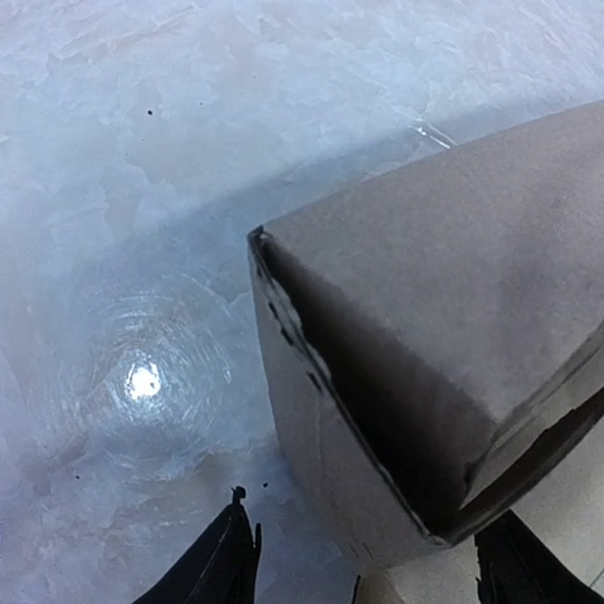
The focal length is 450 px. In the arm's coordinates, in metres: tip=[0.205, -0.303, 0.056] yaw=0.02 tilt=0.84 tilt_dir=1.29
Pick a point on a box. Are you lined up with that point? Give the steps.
Box: at (437, 298)
Where the gripper would land, going straight down: (319, 502)
Error right in the picture ≈ -0.005 m, ignoring height (the point only appears right of the landing spot because of the viewpoint)
Error up in the picture ≈ 0.037 m
Picture right, in the arm's axes = (cos(yaw), sin(yaw)) = (cos(0.02), sin(0.02)) = (1.000, 0.020)
Picture up, in the arm's axes = (-sin(yaw), cos(yaw)) = (-0.020, 1.000)
Move = error right * picture right + error up * picture up = -0.005 * (1.000, 0.020) + 0.037 * (-0.020, 1.000) = (-0.006, 0.037) m
Goal = tip + move = (0.205, -0.303) + (-0.006, 0.037) = (0.199, -0.266) m
Distance to move = sqrt((-0.006)^2 + 0.037^2) = 0.037 m
Lined up (within 0.02 m)? 0.037 >= 0.02, so no
